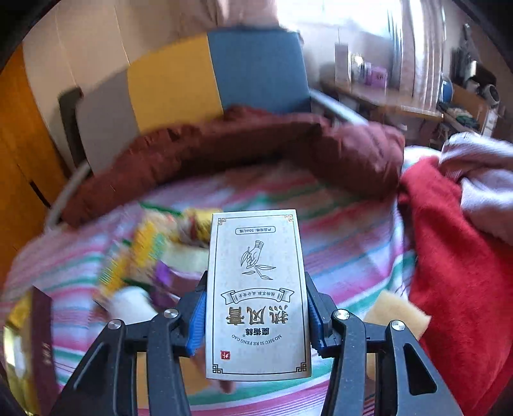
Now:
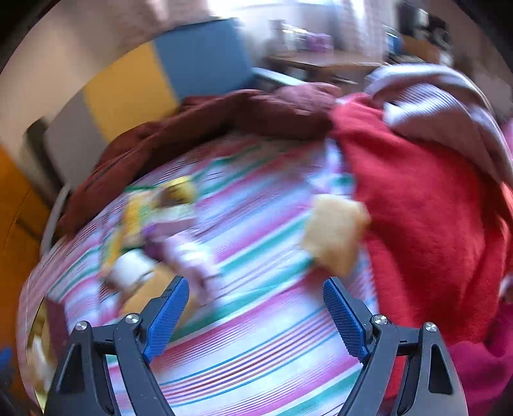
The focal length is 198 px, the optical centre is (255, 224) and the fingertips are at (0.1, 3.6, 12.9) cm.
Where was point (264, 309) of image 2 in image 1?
[288, 401]
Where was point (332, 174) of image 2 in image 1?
[396, 256]
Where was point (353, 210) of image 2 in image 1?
[415, 317]
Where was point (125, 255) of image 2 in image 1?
[128, 290]
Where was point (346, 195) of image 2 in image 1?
[407, 288]
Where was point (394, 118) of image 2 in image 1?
[470, 201]
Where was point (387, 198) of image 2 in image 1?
[448, 305]
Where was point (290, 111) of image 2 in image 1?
[361, 161]
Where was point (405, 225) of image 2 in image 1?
[455, 337]
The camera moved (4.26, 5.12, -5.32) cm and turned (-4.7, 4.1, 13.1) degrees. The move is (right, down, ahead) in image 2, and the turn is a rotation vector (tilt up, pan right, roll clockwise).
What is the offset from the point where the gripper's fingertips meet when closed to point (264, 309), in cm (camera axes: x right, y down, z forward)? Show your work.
Same point in image 1: (288, 401)
Lens distortion: too large to triangulate
Estimated depth ≈ 18.7 cm
Right of the camera ≈ 0.9 cm
Down from the camera ≈ 8.6 cm
From the fingertips = (right, down, depth) − fingertips = (0.9, 8.6, 18.7) − (0.1, 3.6, 12.9) = (0.8, 5.0, 5.8) cm
Between the fingers? no
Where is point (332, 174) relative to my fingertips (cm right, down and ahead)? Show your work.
Same point in image 1: (396, 256)
Lens distortion: too large to triangulate
Estimated depth ≈ 24.1 cm
Right of the camera ≈ 10.1 cm
Down from the camera ≈ -6.5 cm
From the fingertips = (right, down, depth) − fingertips = (10.1, -6.5, 24.1) − (0.1, 3.6, 12.9) = (10.0, -10.1, 11.2) cm
Between the fingers? no
